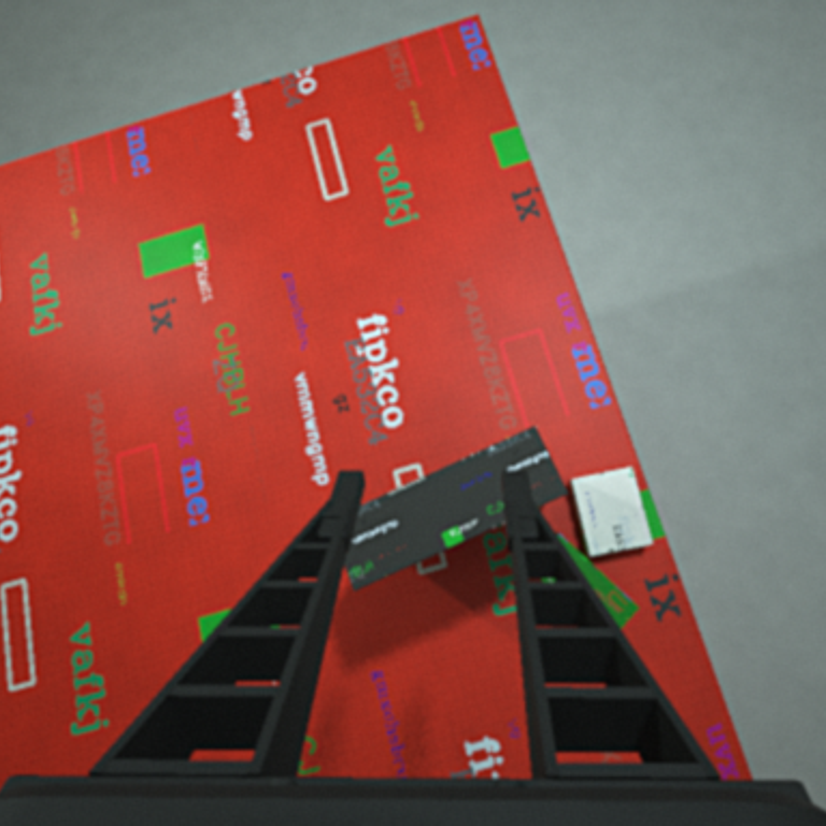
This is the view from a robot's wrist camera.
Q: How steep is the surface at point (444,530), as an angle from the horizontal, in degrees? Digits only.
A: 0
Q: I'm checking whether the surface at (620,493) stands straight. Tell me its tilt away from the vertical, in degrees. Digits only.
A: 90
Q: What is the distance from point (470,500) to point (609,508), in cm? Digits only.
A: 18.3
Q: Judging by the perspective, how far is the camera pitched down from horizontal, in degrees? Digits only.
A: 75
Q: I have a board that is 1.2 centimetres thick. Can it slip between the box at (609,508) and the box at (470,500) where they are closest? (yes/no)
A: Yes
